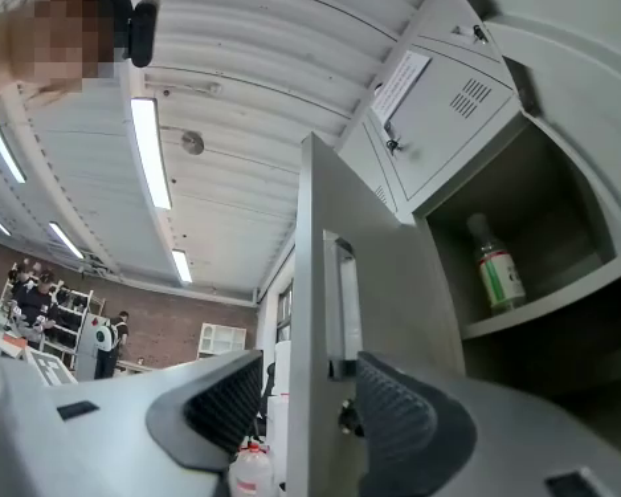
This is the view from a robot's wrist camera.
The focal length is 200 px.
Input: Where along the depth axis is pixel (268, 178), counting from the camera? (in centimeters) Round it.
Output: 208 cm
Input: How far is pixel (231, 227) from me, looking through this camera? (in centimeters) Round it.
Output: 276 cm
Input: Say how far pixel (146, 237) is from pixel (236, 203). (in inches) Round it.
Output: 78 in
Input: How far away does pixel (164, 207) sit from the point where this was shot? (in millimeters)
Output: 1839 mm
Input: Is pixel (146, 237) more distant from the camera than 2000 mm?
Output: yep
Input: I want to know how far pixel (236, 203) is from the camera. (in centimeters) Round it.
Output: 237 cm
